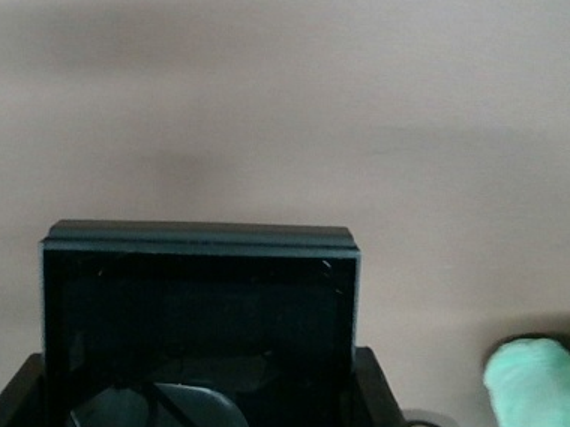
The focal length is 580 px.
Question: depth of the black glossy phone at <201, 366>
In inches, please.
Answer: 5.4 in

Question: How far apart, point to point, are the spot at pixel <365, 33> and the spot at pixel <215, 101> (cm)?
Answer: 6.6 cm

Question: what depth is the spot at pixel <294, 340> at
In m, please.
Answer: 0.137 m

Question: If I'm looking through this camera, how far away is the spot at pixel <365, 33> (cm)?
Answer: 22.6 cm

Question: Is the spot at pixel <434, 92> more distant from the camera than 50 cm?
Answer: nope

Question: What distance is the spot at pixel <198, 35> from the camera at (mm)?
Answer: 224 mm

